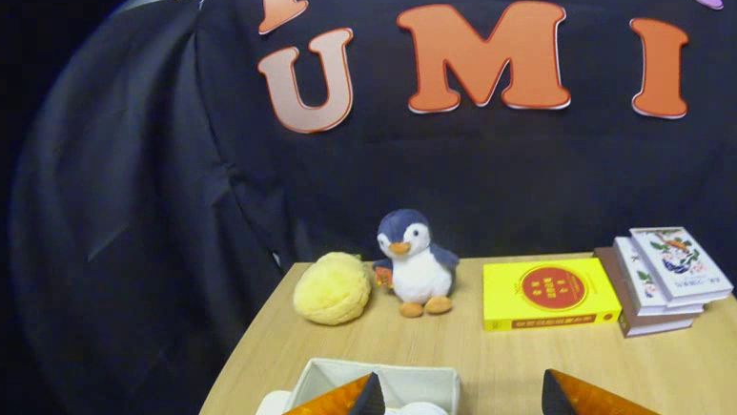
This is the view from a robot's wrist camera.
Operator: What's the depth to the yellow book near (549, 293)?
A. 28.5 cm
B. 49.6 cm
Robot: B.
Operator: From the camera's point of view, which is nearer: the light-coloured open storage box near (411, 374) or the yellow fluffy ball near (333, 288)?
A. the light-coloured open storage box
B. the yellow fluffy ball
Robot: A.
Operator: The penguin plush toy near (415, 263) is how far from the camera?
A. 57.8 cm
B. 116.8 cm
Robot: A.
